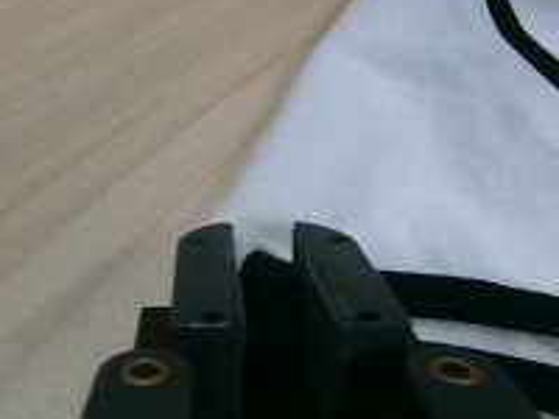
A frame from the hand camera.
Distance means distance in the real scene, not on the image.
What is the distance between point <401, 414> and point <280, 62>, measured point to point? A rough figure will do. about 10 cm
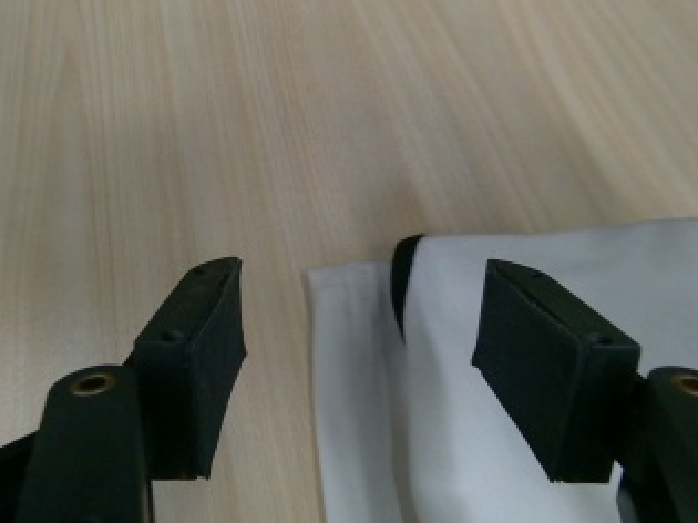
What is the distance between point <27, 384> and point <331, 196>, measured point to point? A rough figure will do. about 11 cm
